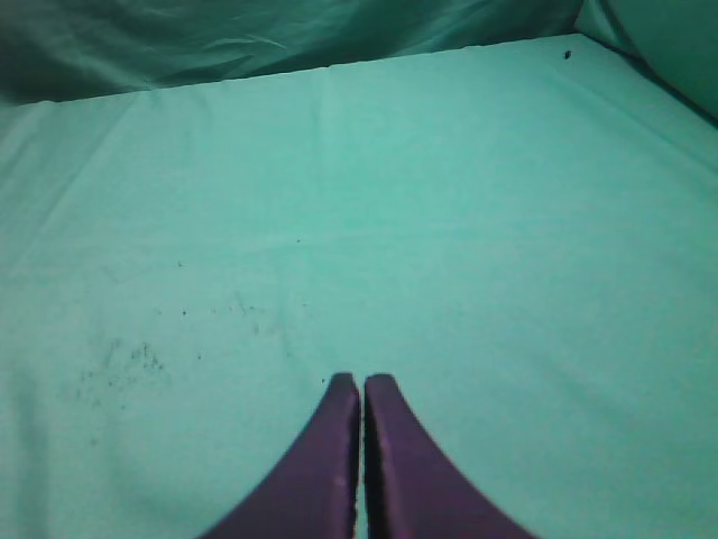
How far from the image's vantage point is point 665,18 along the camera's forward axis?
1.542 ft

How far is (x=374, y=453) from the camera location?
0.084m

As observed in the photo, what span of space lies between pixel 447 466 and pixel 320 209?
1.177 ft

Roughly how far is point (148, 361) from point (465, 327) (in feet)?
0.609

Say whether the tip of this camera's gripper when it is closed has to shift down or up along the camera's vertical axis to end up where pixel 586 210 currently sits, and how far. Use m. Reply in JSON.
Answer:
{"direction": "up", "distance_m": 0.052}

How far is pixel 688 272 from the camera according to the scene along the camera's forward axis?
321 millimetres

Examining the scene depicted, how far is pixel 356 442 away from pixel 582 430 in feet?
0.669

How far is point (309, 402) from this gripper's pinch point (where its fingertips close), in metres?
0.176

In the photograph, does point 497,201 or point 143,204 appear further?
point 143,204

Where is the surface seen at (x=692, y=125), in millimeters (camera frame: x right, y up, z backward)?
(262, 98, -440)

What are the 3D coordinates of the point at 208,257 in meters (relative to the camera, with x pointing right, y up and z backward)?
(-0.111, -0.006, -0.399)

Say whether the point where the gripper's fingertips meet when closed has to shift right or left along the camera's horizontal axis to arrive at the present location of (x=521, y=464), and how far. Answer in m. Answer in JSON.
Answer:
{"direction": "right", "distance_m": 0.072}

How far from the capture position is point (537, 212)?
385mm

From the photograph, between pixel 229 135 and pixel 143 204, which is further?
pixel 229 135

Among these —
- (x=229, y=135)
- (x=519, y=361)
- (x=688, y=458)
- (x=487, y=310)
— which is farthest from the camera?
(x=229, y=135)

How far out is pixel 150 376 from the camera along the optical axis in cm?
31.6

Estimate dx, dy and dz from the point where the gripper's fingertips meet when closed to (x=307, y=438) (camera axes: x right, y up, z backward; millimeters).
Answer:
(-7, -4, 36)

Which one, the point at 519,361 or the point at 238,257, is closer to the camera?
the point at 519,361

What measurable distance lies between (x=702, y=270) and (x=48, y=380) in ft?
1.262

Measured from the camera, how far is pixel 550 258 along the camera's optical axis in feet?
1.136

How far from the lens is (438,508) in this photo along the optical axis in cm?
6.7

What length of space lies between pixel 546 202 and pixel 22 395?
0.353m

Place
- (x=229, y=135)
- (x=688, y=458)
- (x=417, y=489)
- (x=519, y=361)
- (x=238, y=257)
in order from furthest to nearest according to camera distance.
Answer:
1. (x=229, y=135)
2. (x=238, y=257)
3. (x=519, y=361)
4. (x=688, y=458)
5. (x=417, y=489)

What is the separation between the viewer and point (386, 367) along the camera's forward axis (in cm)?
29.8

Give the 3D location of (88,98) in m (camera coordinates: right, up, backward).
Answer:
(-0.362, 0.200, -0.735)

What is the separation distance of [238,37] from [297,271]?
0.423 meters

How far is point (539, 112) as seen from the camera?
49.7cm
